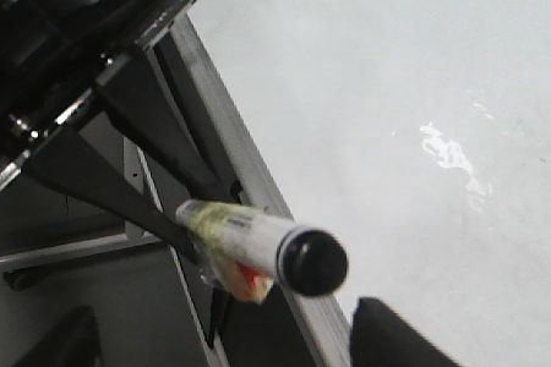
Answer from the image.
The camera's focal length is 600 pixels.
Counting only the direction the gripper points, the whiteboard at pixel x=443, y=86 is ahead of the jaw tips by 20.4 cm.
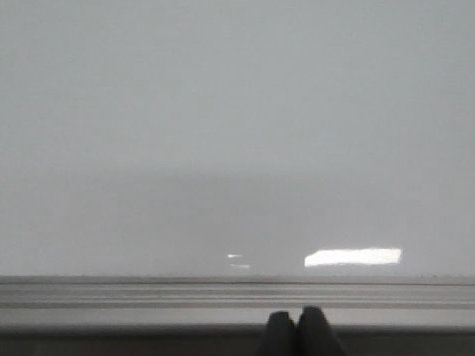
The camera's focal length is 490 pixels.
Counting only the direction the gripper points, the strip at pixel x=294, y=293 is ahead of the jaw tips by 6.3 cm.
